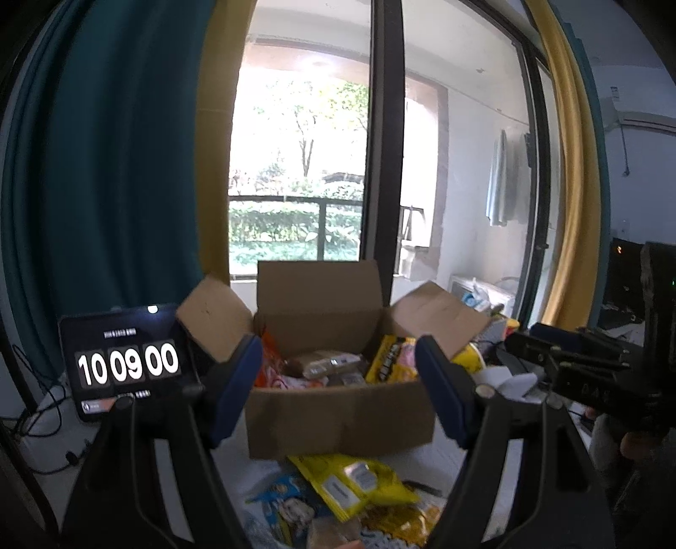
1. Camera distance of point (x=385, y=193) in mm? Roughly is fine.
565
2. Camera distance of point (x=237, y=439) in mm? Roughly is fine.
321
3. Camera distance of point (x=214, y=185) in mm? Roughly is fine.
361
4. Camera distance of point (x=457, y=257) in mm? Roughly is fine.
2297
5. Camera distance of point (x=406, y=464) in mm? Roughly is fine.
296
6. Camera distance of point (x=366, y=360) in mm? Roughly is fine.
529
7. Camera distance of point (x=448, y=222) in mm? Roughly is fine.
2183
